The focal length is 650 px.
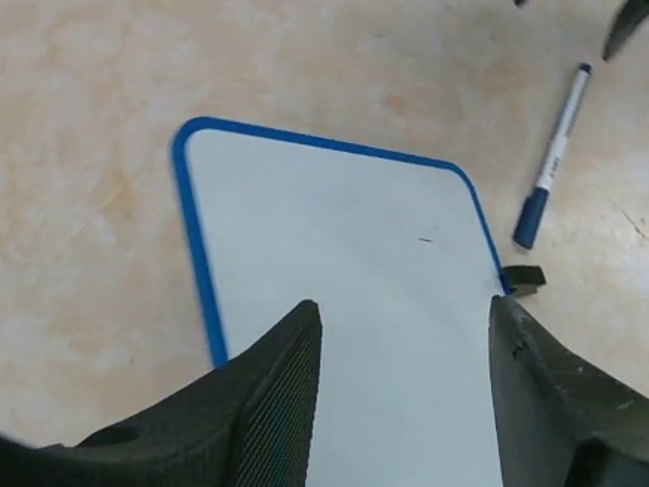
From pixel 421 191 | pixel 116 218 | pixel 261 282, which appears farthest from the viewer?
pixel 116 218

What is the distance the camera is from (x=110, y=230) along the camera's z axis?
1.534 ft

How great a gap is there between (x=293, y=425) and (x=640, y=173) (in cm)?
38.4

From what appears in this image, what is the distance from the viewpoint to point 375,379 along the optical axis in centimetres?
28.4

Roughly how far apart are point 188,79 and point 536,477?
1.474 feet

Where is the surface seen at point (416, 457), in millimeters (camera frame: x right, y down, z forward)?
(41, 94, 280)

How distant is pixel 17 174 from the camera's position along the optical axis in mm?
492

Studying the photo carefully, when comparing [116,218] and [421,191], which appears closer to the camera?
[421,191]

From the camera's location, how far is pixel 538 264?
0.410m

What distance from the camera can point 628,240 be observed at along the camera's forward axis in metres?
0.404

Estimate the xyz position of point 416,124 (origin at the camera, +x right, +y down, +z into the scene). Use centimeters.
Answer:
(6.6, -8.4, 45.0)

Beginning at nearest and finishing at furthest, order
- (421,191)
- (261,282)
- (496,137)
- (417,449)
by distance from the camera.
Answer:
(261,282) < (417,449) < (421,191) < (496,137)

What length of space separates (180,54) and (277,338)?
1.400ft

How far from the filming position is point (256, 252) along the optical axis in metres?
0.268

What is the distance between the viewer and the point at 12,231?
480mm

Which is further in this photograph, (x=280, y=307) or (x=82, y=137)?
(x=82, y=137)

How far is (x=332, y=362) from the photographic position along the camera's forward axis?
10.65 inches

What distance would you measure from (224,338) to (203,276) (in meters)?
0.026

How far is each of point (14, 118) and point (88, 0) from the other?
4.28 inches

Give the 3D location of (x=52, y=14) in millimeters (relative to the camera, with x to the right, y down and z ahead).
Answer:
(-210, -179, 525)

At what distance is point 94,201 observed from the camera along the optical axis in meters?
0.475

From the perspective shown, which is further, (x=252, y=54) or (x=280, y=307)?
(x=252, y=54)

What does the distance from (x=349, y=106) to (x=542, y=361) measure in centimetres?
38.1
